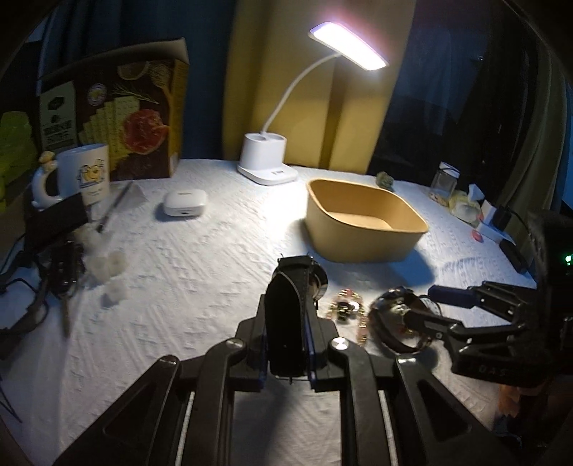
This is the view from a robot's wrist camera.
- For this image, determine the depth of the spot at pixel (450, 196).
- 0.479 m
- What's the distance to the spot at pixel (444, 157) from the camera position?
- 0.594 m
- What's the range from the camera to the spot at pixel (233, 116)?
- 0.413 m
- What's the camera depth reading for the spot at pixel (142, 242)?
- 0.212 m
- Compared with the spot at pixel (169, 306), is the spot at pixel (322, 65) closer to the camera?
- Nope
